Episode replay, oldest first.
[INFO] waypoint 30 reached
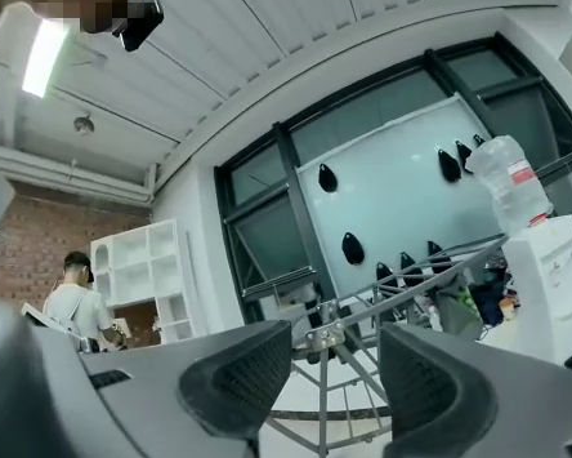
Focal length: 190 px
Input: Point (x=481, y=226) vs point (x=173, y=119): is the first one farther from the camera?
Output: nope
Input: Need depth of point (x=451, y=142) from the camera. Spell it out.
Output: one hundred five centimetres
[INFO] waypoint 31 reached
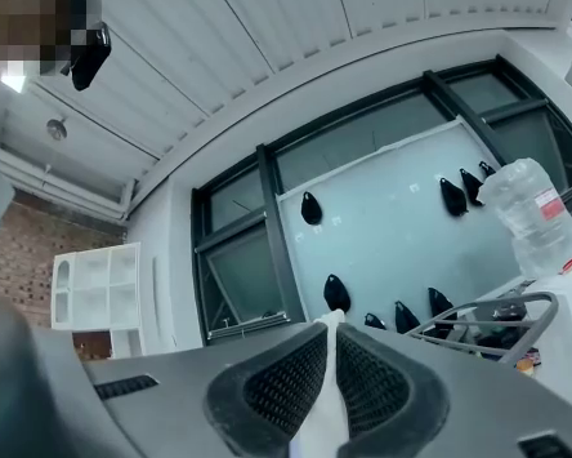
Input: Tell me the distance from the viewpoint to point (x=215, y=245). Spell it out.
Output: one hundred seventy-eight centimetres
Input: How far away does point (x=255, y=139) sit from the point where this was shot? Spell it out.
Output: one hundred seventy-two centimetres
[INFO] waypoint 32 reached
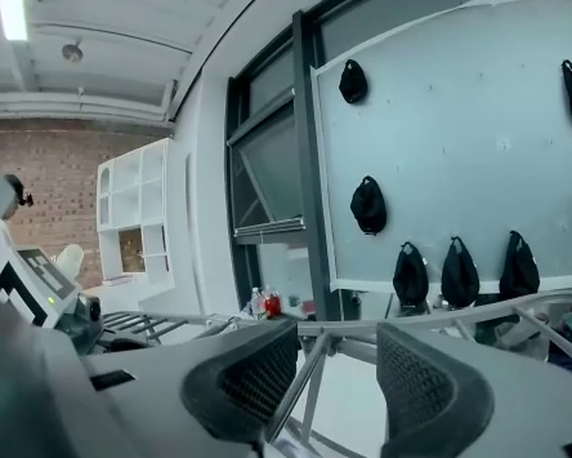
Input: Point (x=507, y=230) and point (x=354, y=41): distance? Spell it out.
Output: one hundred twenty-seven centimetres
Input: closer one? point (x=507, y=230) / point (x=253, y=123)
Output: point (x=507, y=230)
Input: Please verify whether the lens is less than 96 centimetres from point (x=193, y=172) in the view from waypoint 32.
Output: nope
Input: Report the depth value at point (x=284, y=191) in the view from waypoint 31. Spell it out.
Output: one hundred seventy centimetres
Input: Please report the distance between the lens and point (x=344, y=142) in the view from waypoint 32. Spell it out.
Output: eighty-seven centimetres
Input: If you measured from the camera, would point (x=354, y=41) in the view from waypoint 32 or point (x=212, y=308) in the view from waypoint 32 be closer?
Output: point (x=354, y=41) in the view from waypoint 32
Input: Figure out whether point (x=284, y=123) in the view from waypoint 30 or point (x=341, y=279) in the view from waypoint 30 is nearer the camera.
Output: point (x=341, y=279) in the view from waypoint 30
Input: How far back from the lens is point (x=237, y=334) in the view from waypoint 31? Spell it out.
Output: one hundred thirty-nine centimetres
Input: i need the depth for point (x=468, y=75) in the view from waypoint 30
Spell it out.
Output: ninety-eight centimetres
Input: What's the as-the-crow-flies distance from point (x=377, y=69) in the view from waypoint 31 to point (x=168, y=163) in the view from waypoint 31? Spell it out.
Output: two hundred fifteen centimetres
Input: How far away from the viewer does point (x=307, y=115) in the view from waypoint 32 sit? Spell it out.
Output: ninety-two centimetres
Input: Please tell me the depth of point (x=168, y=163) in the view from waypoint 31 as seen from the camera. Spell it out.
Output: one hundred ninety-four centimetres
